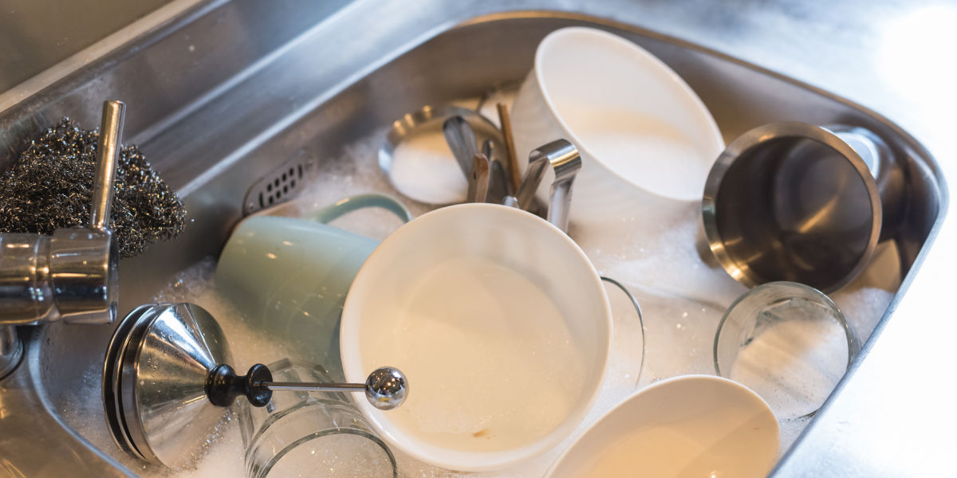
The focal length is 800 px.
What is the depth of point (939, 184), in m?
0.489
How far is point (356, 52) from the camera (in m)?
0.567
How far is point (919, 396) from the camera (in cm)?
37.7
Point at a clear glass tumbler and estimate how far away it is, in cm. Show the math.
Position in the image: (785, 345)
Edges: (722, 322), (846, 370)
Span in the image = √((846 − 722)² + (370 − 322)²) = 133 px
Real span ≈ 7.4 cm
Depth = focal length × real span / span in the image = 800 × 7.4 / 133 = 44.5 cm
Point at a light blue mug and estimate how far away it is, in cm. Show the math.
Position in the image: (300, 274)
Edges: (254, 328), (368, 194)
Span in the image = √((368 − 254)² + (328 − 194)²) = 176 px
Real span ≈ 9.5 cm
Depth = focal length × real span / span in the image = 800 × 9.5 / 176 = 43.2 cm
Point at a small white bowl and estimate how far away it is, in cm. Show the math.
Position in the image: (496, 249)
Edges: (343, 326), (611, 326)
Span in the image = 611 − 343 = 268 px
Real span ≈ 13.4 cm
Depth = focal length × real span / span in the image = 800 × 13.4 / 268 = 40.0 cm
